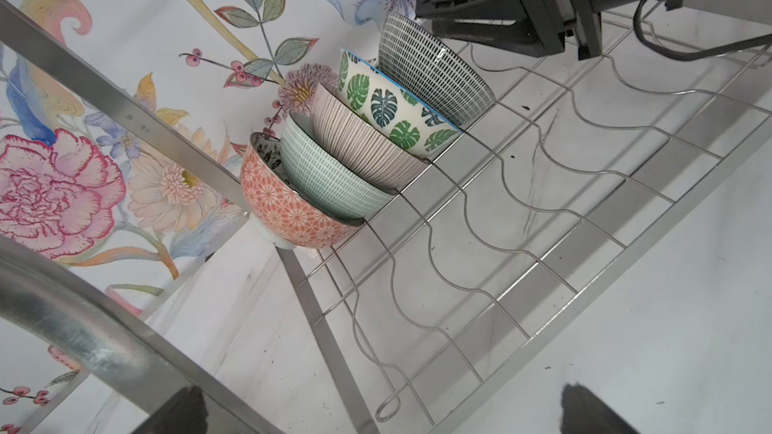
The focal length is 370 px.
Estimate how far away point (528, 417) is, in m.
0.238
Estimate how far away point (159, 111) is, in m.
0.419
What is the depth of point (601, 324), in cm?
24.4
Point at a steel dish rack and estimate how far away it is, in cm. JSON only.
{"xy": [434, 302], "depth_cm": 30.5}
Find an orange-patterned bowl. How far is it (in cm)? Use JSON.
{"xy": [284, 211], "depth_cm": 27.2}
